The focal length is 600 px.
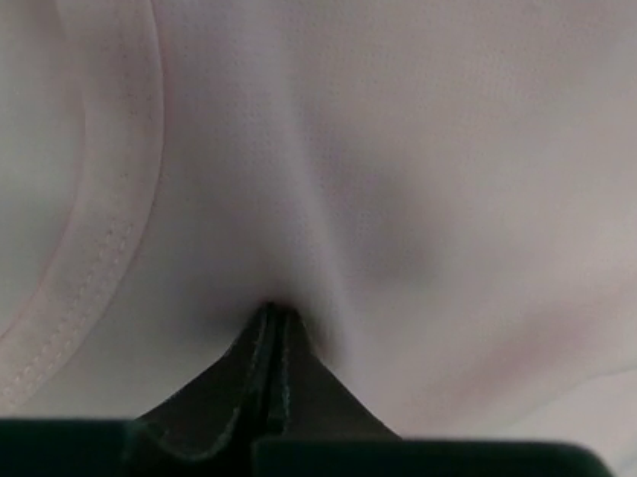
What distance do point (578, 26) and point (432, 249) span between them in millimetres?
61

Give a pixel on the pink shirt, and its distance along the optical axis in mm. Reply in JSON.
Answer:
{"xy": [457, 112], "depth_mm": 134}

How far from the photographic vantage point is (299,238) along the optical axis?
0.134 m

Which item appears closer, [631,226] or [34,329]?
[34,329]

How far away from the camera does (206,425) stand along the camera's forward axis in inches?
2.99

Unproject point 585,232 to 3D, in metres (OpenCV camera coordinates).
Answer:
(0.076, -0.002, 0.172)

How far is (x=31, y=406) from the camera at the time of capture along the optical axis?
0.132 m

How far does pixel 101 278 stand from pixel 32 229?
1.7 cm

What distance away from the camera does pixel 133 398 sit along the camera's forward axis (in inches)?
5.64

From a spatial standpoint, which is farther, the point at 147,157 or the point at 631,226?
the point at 631,226

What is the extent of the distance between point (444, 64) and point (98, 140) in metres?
0.072

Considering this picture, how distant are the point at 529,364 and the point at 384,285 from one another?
0.068 metres

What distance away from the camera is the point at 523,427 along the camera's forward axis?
0.209m

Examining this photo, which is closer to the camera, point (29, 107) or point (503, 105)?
point (29, 107)

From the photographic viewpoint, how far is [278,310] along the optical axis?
0.458 ft

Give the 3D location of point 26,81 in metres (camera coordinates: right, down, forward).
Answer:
(-0.049, -0.026, 0.099)

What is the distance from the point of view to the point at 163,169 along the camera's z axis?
117 millimetres

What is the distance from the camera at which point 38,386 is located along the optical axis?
13.1cm
